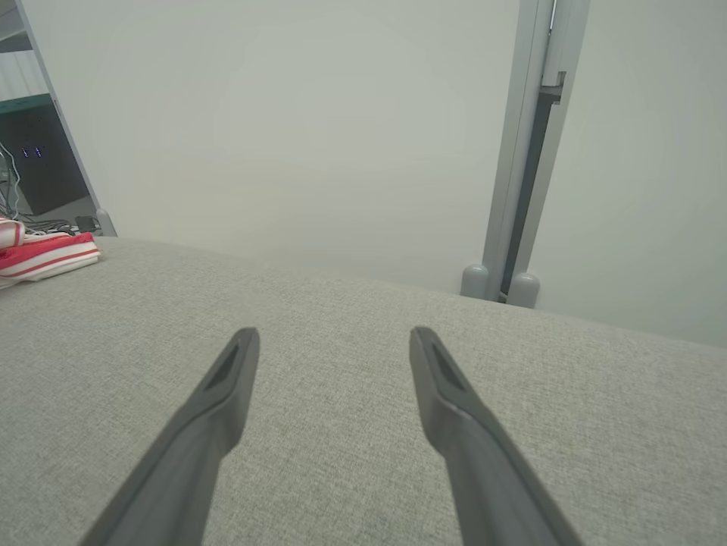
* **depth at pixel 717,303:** 49.9 cm
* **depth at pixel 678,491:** 15.6 cm
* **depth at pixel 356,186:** 64.1 cm
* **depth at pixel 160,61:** 68.2 cm
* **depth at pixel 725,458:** 17.2 cm
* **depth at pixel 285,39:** 57.8 cm
